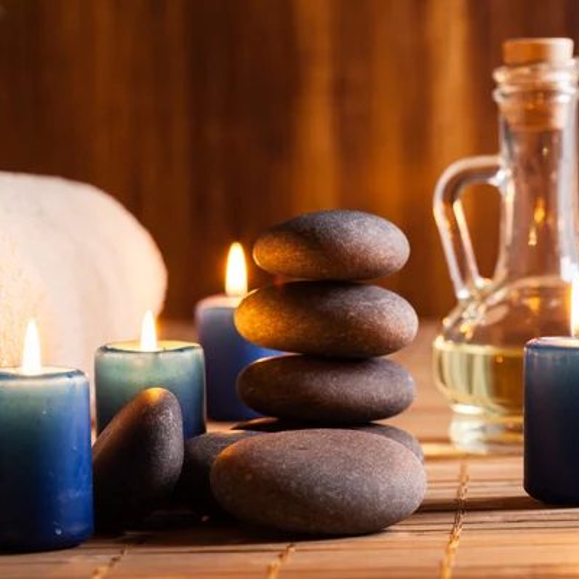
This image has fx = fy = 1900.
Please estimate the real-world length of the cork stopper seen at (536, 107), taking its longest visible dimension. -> approximately 3.6 centimeters
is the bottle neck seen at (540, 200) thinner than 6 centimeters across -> yes
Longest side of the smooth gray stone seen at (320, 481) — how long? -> approximately 6.7 centimeters
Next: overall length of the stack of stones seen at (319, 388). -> approximately 11.3 centimeters
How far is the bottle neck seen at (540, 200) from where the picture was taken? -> approximately 75.2 centimeters
